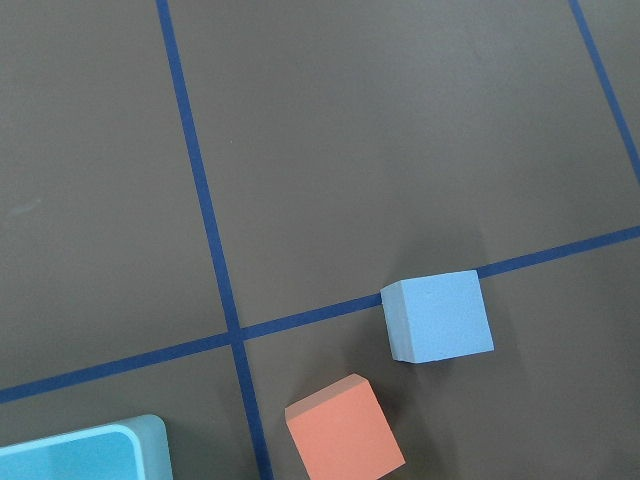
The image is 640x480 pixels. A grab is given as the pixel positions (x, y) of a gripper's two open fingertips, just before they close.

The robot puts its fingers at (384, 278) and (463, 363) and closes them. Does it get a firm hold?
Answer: Yes

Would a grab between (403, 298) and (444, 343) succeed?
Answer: No

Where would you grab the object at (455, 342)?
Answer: [[418, 260], [446, 374]]

